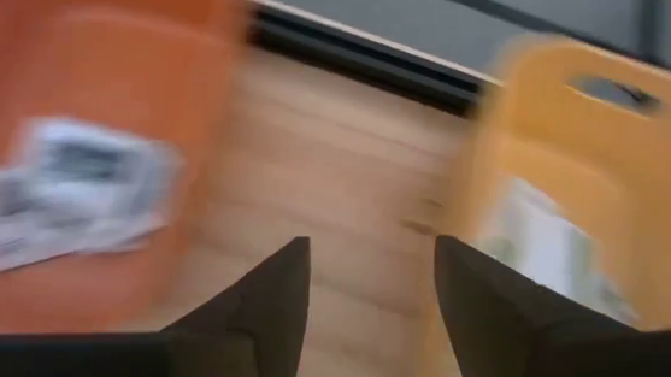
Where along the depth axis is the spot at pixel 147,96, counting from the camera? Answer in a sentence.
Seen from the camera, the spot at pixel 147,96 lies at a depth of 9.1 inches.

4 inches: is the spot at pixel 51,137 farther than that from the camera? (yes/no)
yes

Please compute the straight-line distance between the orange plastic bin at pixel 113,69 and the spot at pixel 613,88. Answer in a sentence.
Between the orange plastic bin at pixel 113,69 and the spot at pixel 613,88, the distance is 11.2 inches.

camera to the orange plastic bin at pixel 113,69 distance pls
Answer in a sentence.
From the lens, the orange plastic bin at pixel 113,69 is about 9.2 inches away.

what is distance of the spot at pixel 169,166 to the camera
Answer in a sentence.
The spot at pixel 169,166 lies at roughly 8.5 inches from the camera.

